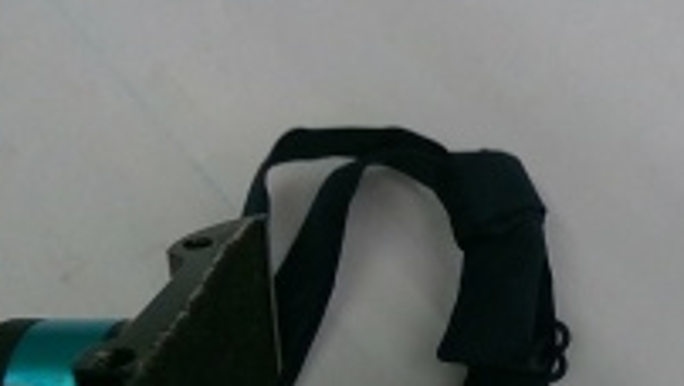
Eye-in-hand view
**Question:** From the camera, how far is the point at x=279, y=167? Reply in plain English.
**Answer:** The point at x=279, y=167 sits 175 millimetres from the camera.

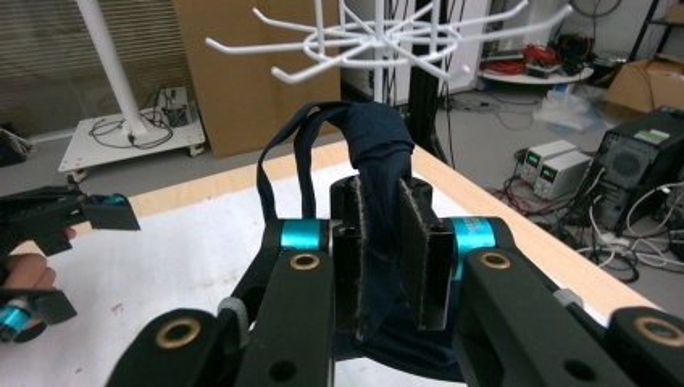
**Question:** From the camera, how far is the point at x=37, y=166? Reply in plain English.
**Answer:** The point at x=37, y=166 sits 1895 millimetres from the camera.

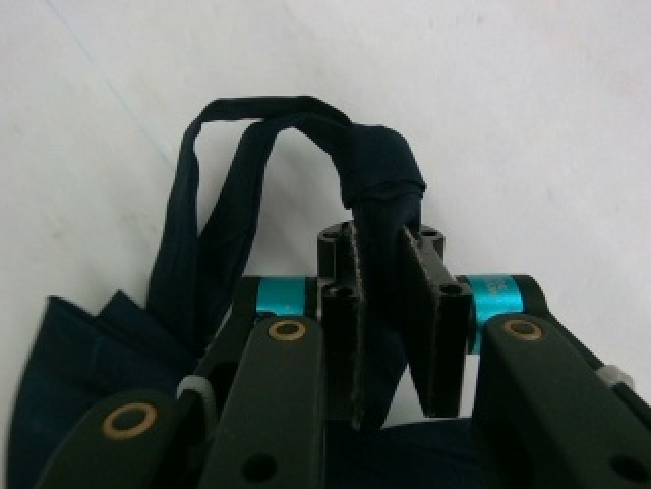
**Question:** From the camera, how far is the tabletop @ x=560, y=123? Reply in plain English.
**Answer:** The tabletop @ x=560, y=123 sits 145 millimetres from the camera.

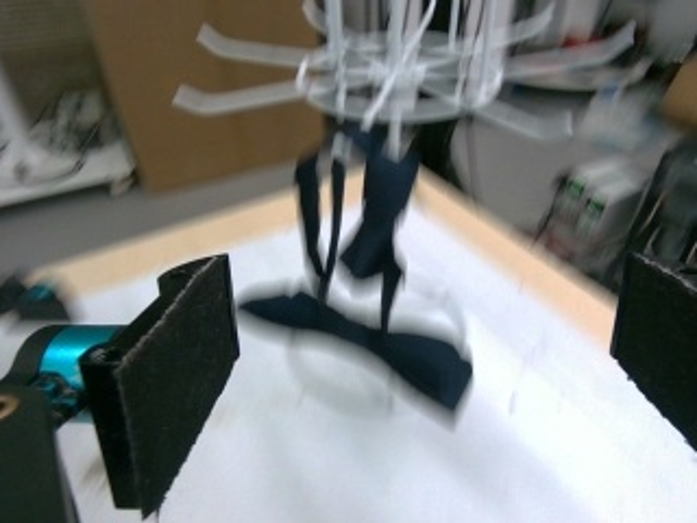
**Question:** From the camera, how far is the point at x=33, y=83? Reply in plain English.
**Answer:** The point at x=33, y=83 sits 1958 millimetres from the camera.

